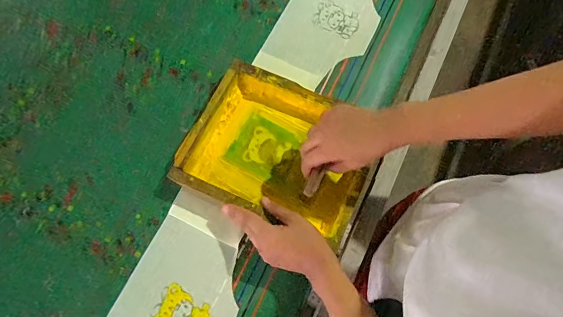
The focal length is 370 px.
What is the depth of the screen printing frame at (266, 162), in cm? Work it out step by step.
Edge pixels: (196, 121), (364, 192)
Physical size ≈ 31.1 cm
Apparent size = √((364 − 196)² + (192 − 121)²) = 182 px
Depth = focal length × physical size / apparent size = 370 × 31.1 / 182 = 63.2 cm
